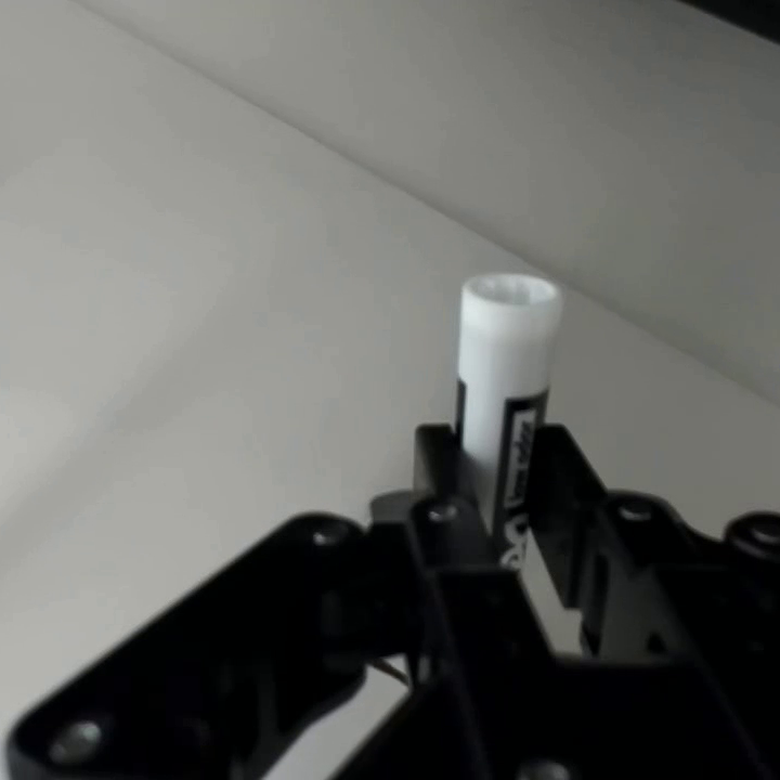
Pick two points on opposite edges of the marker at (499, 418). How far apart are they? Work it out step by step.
Real span ≈ 1.5 cm
Opposite edges: (458, 412), (539, 424)
Span in the image = √((539 − 458)² + (424 − 412)²) = 82 px
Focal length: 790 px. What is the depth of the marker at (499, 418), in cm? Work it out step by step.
Distance = focal length × real span ÷ span in the image = 790 × 1.5 ÷ 82 = 14.5 cm
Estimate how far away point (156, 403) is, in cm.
25.8
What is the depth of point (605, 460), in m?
0.293
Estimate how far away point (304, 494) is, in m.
0.247
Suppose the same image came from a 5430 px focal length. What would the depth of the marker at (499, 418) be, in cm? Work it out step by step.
Distance = focal length × real span ÷ span in the image = 5430 × 1.5 ÷ 82 = 99.3 cm
